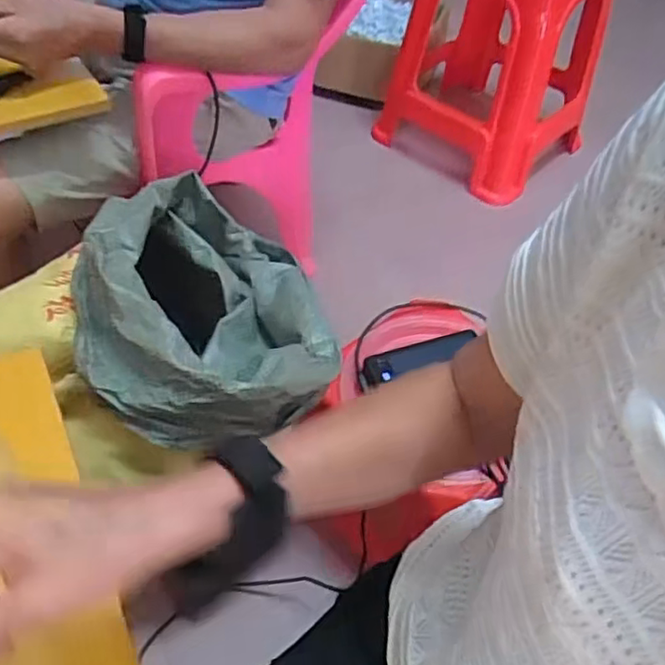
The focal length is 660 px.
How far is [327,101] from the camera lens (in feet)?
5.067

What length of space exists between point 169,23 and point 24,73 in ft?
0.570

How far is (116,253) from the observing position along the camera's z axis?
2.090ft

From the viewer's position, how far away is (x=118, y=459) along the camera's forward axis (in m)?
0.630

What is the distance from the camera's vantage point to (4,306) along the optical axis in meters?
0.688

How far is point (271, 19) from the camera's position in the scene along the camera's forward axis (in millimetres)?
767

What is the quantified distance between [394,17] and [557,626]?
1776mm

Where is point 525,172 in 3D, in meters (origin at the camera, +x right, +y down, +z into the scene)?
(0.433, -0.360, 1.480)

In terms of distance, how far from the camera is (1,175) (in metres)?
0.742

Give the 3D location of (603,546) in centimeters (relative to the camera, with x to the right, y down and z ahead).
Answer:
(9.6, 7.6, 23.3)

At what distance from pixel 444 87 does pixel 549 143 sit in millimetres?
404

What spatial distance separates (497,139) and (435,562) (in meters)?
1.184

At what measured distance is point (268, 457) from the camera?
33.1 centimetres

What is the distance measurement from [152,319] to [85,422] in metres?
0.129

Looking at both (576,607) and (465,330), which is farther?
(465,330)

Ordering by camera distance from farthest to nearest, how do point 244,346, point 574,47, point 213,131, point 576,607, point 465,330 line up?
point 574,47, point 213,131, point 465,330, point 244,346, point 576,607

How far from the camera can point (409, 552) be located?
1.641 ft

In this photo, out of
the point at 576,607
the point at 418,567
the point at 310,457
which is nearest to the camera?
the point at 576,607

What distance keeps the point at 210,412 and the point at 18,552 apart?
12.12 inches

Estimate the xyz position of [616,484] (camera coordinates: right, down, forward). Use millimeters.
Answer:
(100, 54, 233)

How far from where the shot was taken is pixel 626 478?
0.753 ft

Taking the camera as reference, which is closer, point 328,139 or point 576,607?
point 576,607

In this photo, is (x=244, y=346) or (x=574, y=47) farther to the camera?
(x=574, y=47)
